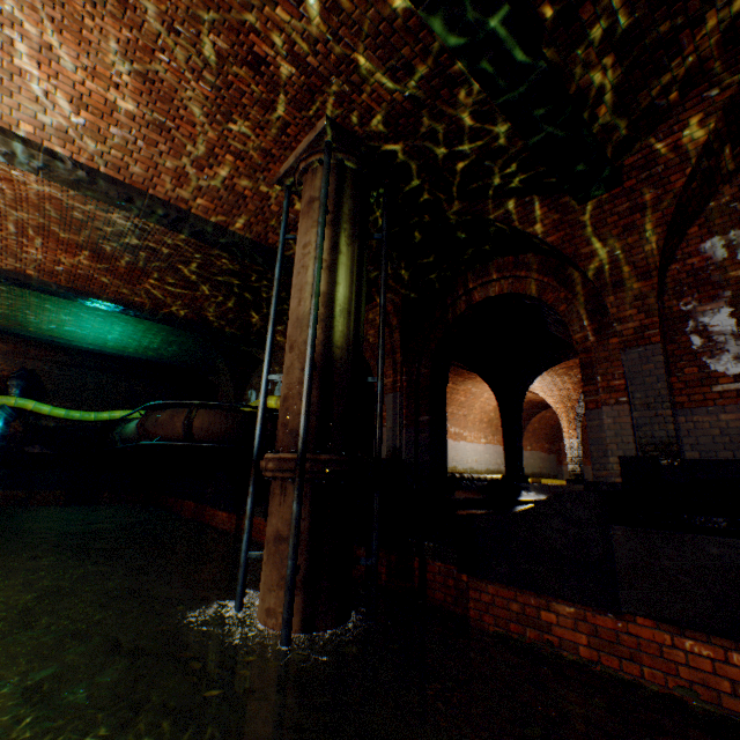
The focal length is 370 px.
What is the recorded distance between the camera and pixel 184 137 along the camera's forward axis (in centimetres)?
507

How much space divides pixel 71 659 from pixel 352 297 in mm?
13703

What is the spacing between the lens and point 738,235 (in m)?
4.88

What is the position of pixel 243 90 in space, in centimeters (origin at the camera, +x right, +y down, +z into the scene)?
(-154, -339, 449)

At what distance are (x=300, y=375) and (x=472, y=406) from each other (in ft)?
50.9

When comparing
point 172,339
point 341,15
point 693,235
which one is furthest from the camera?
point 172,339

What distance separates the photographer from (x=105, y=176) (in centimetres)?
540

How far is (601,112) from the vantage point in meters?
4.27

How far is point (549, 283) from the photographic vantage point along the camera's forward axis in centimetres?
659

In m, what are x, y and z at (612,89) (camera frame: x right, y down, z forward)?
(2.65, -3.07, 4.05)

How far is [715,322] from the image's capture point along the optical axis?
4.88 metres

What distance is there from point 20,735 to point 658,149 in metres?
15.6

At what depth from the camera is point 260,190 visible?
5.93 metres

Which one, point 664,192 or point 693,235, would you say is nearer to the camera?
point 664,192

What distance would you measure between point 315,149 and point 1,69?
11.7 ft

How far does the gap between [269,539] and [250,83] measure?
5.28 m

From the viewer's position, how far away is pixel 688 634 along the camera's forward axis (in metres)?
2.88

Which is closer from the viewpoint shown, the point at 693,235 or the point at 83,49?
the point at 83,49

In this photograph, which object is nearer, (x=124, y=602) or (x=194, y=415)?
(x=194, y=415)

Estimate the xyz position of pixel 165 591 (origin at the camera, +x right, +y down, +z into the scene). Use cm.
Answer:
(-667, 724, 1210)

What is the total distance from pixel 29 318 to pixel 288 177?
11.2m

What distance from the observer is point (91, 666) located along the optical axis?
10172 mm

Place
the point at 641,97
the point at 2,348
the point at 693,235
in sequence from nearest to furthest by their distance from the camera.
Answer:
the point at 641,97
the point at 693,235
the point at 2,348
